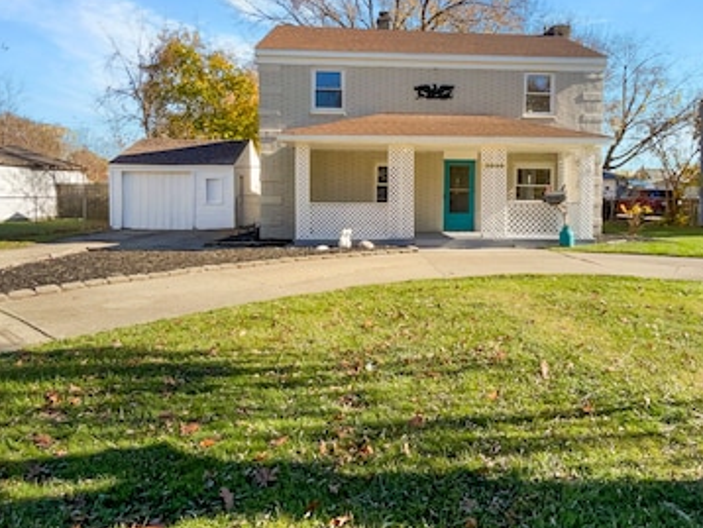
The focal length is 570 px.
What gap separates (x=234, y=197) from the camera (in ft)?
61.9

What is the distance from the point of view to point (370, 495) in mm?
2984

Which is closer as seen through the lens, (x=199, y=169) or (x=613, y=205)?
(x=199, y=169)

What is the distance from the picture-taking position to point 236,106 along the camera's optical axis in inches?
1076

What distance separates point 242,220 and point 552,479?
17818 mm

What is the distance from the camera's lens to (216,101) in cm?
2725

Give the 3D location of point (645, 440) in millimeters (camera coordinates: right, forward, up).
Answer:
(1758, 3351, -1040)

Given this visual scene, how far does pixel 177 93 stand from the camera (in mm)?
27496

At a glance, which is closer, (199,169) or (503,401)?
(503,401)

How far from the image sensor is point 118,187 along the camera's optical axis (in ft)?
63.2

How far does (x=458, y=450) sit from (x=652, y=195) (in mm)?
28492

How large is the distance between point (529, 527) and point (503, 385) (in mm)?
1683

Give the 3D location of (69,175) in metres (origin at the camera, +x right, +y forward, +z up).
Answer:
(-13.52, 28.63, 4.45)

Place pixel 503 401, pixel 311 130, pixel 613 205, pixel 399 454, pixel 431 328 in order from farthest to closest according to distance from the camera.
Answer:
1. pixel 613 205
2. pixel 311 130
3. pixel 431 328
4. pixel 503 401
5. pixel 399 454

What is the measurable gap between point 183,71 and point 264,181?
1469cm

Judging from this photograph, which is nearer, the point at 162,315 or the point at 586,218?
the point at 162,315

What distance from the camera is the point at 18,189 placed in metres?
25.7

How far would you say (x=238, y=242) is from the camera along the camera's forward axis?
1465 centimetres

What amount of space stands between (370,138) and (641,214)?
1265cm

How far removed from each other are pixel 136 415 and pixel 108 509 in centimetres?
109

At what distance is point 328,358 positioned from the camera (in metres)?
5.06

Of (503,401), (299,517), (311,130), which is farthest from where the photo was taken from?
(311,130)

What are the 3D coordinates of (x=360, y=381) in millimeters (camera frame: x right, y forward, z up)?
(89, 4495, -885)
